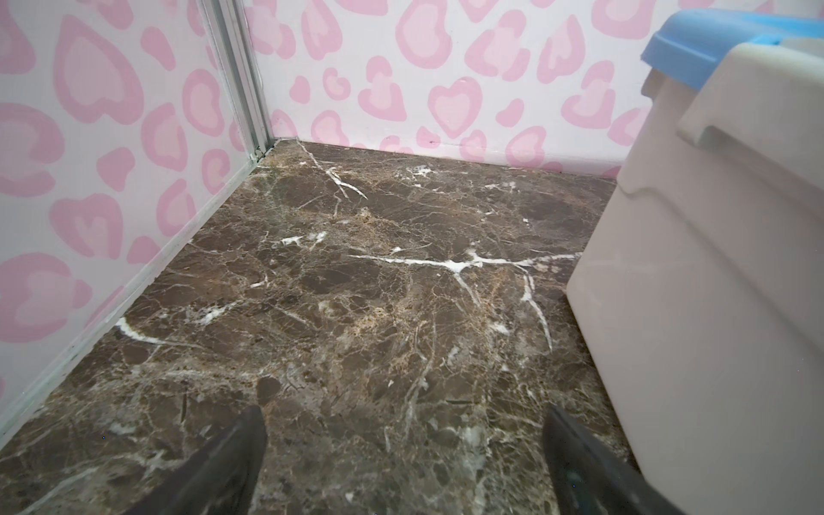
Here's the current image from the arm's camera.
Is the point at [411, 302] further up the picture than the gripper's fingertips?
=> yes
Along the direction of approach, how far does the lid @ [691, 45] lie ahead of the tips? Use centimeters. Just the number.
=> 8.5
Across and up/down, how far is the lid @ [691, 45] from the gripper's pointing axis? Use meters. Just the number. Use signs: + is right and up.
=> [0.126, 0.108]
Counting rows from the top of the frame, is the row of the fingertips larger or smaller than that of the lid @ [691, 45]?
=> larger
